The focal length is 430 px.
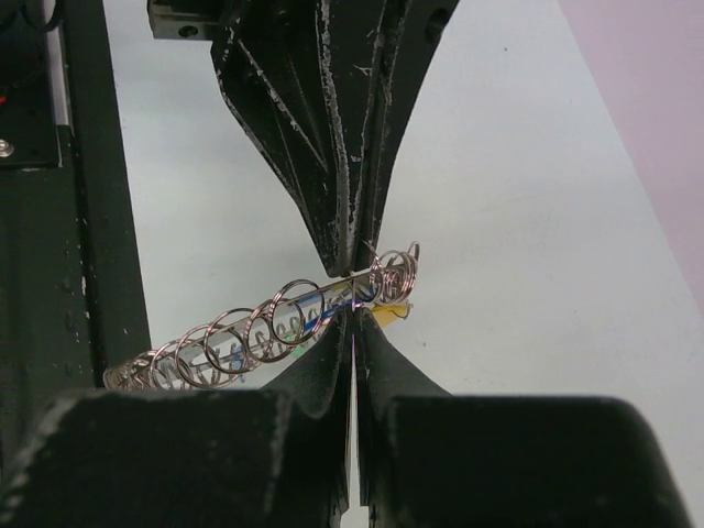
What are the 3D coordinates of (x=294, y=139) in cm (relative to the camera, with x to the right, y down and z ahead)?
(-2.1, -4.2, 14.2)

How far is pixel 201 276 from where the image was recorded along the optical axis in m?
0.382

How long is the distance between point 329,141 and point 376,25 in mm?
33

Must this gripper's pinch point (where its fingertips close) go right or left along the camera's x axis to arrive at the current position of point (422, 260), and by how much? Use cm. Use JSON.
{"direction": "right", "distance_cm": 7.3}

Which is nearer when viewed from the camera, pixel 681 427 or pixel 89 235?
pixel 89 235

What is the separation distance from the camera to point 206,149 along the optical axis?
0.423 metres

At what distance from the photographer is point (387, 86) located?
123 millimetres

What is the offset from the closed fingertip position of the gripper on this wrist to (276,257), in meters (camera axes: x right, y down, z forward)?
(-0.076, -0.026, 0.262)

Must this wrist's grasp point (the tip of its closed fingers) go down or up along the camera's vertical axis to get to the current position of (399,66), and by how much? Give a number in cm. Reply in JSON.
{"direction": "up", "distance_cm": 7.4}

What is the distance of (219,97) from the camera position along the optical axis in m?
0.446

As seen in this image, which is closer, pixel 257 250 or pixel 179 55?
pixel 257 250

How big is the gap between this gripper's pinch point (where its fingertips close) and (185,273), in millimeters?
274

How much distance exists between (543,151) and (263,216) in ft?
1.343

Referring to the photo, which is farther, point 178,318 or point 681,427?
point 681,427

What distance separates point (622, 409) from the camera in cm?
3.4

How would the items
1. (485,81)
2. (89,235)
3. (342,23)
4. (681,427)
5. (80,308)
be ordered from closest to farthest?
1. (342,23)
2. (80,308)
3. (89,235)
4. (681,427)
5. (485,81)

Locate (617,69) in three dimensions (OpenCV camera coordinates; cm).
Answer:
(41.2, -31.2, 67.2)

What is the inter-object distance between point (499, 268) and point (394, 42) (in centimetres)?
41.8

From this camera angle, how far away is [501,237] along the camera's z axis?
0.517 m

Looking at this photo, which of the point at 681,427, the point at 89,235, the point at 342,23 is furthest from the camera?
the point at 681,427

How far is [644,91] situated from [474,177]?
0.341 meters

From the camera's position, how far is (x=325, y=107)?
0.408ft

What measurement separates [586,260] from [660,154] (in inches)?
9.20

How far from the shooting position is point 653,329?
1.817ft

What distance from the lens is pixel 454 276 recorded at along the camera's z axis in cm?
47.5

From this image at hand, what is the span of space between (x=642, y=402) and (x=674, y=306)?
0.161 meters

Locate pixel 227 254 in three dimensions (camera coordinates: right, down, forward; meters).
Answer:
(-0.120, -0.012, 0.396)
